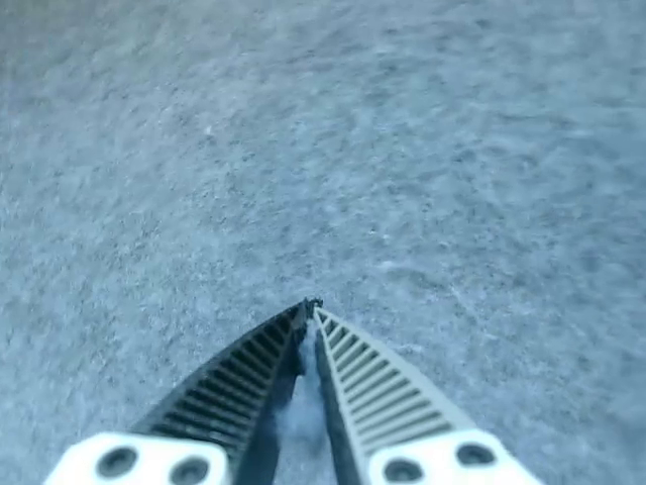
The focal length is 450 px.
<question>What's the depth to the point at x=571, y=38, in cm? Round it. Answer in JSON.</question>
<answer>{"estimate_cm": 16}</answer>
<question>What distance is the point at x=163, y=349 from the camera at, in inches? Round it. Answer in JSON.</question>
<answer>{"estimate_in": 8}</answer>
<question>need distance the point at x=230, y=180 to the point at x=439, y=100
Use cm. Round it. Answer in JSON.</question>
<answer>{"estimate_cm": 10}</answer>
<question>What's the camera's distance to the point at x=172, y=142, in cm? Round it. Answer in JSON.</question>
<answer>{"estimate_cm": 24}</answer>
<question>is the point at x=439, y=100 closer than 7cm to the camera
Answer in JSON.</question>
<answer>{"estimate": false}</answer>
